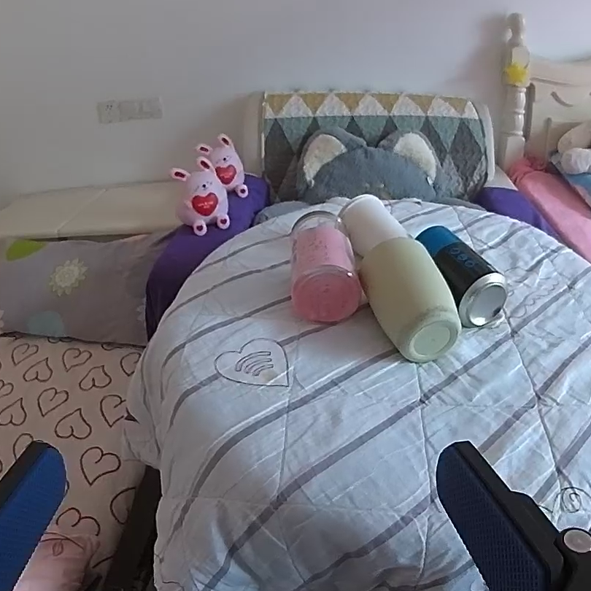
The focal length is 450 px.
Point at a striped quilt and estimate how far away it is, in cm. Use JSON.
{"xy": [295, 443], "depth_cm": 32.4}
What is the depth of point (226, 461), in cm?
33.1
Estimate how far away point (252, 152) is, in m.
1.263
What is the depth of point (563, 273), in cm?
47.4
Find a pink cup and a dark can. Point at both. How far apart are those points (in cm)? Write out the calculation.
Pink cup: at (324, 282), depth ~ 41.5 cm
Dark can: at (478, 288), depth ~ 38.8 cm
Offset in the image plane ~ 14.8 cm
Depth offset = 41.5 - 38.8 = 2.7 cm
Straight-line distance = sqrt(offset in the image plane**2 + depth offset**2) = sqrt(14.8**2 + 2.7**2) = 15.0 cm
